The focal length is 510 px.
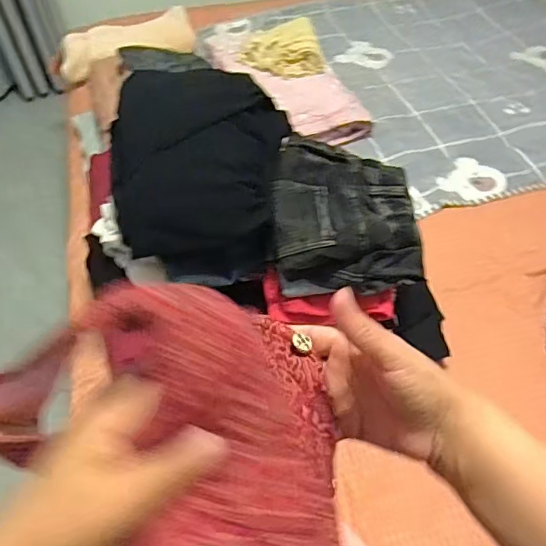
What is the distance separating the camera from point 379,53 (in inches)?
61.91

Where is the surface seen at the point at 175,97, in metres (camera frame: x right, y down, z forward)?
(-0.145, -0.262, 0.757)

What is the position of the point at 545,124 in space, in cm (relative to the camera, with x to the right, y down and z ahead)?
(72.4, -39.4, 134.7)

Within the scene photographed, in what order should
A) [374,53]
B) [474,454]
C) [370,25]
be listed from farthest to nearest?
[370,25] > [374,53] > [474,454]

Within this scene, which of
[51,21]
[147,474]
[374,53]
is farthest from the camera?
[51,21]

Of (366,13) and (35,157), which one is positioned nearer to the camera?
(366,13)

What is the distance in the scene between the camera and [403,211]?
76.9cm

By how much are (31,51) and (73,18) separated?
0.232 metres

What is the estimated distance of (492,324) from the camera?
1.002 meters

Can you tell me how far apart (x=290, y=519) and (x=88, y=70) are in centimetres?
140.5

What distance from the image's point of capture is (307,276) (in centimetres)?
75.3

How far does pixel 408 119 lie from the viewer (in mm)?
1408

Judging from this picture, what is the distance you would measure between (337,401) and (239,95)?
0.562 m

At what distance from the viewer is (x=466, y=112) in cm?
142.4

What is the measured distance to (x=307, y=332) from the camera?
382 millimetres

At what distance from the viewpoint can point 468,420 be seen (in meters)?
0.316

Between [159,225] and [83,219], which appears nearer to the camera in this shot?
[159,225]

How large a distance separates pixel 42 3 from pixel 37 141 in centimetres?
55.4

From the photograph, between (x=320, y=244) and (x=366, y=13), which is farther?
(x=366, y=13)

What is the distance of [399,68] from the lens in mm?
1558

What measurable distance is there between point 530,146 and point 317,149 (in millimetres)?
764

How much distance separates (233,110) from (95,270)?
38.5 cm

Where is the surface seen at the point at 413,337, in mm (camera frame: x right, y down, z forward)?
(248, 115, 896)
